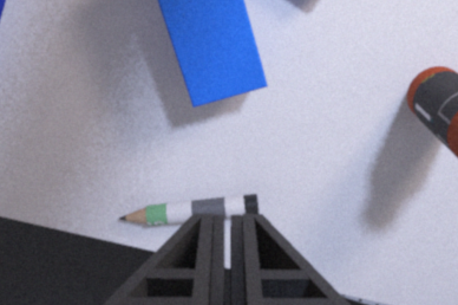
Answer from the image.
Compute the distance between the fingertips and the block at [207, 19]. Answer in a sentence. The straight-line distance between the gripper tips and the block at [207, 19] is 28.2 cm.
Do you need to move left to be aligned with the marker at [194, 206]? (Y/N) Y
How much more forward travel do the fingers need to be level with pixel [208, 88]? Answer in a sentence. Ignoring sideways offset, pixel [208, 88] is ahead of the fingertips along the approach axis by 27.9 cm.
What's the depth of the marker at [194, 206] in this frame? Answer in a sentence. The marker at [194, 206] has a depth from the camera of 44.4 cm.
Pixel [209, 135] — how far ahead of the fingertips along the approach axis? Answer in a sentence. The forward offset of pixel [209, 135] from the gripper's fingertips along the gripper's pointing direction is 33.1 cm.
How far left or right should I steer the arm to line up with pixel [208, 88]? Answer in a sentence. Seen from the wrist camera, pixel [208, 88] is offset from the fingertips by 1.4 cm to the left.
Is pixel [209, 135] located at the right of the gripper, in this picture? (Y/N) N
